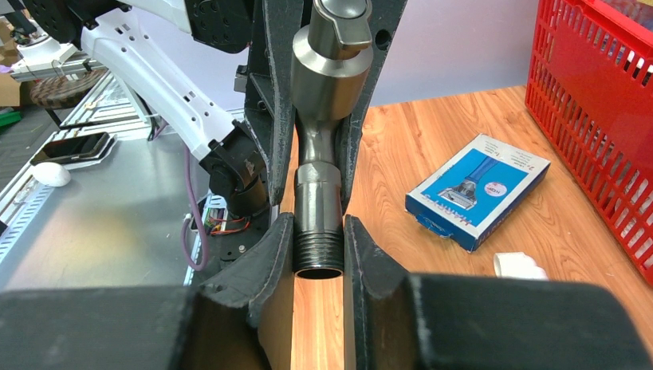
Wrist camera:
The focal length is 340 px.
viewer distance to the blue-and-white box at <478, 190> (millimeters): 486
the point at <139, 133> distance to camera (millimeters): 762
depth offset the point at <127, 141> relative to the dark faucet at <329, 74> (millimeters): 636
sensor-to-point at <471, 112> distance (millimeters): 661
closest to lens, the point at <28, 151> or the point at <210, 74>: point at <210, 74>
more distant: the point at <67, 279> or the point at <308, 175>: point at <67, 279>
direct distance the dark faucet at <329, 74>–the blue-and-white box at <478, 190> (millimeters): 432
